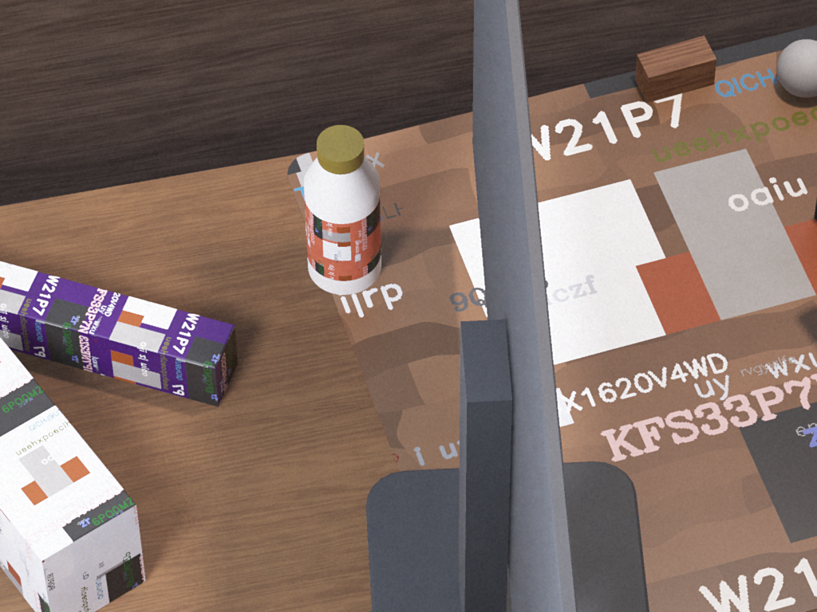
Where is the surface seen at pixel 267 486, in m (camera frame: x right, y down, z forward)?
(-0.089, 0.114, 2.303)

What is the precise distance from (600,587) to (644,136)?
0.367 metres

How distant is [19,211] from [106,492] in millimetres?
307

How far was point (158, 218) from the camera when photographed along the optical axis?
95.67 inches

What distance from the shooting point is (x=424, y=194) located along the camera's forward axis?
2.440 metres

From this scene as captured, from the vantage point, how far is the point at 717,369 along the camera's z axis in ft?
7.722

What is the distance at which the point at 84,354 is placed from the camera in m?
2.341

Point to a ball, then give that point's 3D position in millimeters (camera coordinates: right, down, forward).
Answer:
[799, 68], at (263, -160, 2458)

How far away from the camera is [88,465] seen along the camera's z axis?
86.90 inches

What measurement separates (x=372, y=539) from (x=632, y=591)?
0.165 m

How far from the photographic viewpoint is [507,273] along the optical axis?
2.011 m

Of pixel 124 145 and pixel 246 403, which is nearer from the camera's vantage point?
pixel 246 403

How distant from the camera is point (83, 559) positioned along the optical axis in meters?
2.197

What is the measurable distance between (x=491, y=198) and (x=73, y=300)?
0.327 m

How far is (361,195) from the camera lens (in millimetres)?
2318

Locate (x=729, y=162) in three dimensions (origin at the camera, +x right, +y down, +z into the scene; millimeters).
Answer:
(216, -97, 2454)

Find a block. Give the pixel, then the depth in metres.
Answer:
(675,69), 2.467 metres

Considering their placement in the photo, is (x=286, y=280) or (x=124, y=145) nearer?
(x=286, y=280)

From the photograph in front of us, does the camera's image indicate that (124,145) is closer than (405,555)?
No
